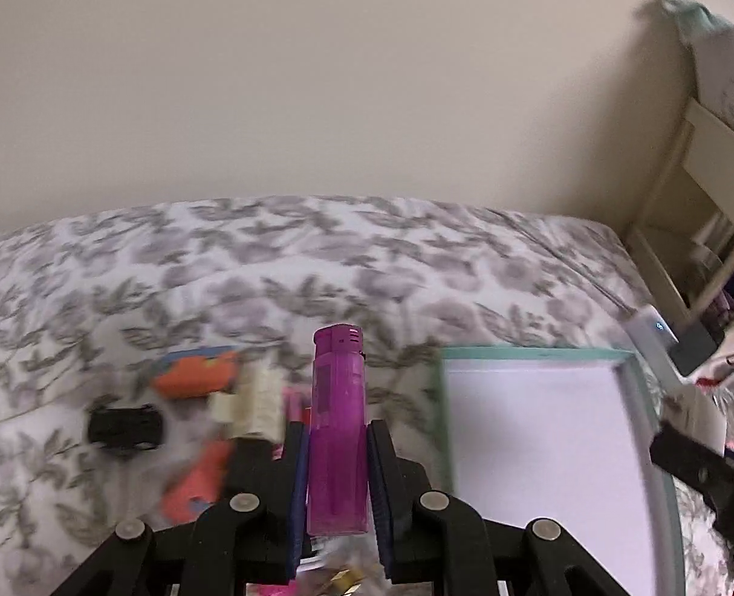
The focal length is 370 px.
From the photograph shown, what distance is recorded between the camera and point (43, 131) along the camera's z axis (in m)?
0.343

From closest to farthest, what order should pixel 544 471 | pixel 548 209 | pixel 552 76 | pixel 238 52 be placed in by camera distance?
pixel 544 471 → pixel 238 52 → pixel 552 76 → pixel 548 209

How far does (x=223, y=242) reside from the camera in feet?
1.325

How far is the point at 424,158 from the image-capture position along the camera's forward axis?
46.7cm

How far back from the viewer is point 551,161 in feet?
1.557

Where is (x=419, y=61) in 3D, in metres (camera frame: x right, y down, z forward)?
(0.068, -0.280, 0.374)

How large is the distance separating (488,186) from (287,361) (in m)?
0.378

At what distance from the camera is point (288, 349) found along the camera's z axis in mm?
319

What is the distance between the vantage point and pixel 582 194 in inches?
20.24

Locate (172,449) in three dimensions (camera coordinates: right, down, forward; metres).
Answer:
(-0.152, 0.117, 0.246)

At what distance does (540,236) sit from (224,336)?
1.367ft

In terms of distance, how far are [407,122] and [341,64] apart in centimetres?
10.9

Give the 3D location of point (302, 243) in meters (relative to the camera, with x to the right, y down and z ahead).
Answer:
(-0.072, -0.061, 0.409)

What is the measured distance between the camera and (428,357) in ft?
1.074

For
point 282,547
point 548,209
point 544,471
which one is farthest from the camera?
point 548,209

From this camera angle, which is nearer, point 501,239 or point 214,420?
point 214,420

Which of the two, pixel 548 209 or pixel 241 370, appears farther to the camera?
pixel 548 209

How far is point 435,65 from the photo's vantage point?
377 millimetres

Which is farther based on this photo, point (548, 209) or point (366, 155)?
point (548, 209)

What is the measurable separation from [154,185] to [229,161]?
11.9cm

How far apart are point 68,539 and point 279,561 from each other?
28.4 centimetres

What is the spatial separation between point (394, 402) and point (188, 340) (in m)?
0.194

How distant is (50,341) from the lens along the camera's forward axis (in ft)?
0.960
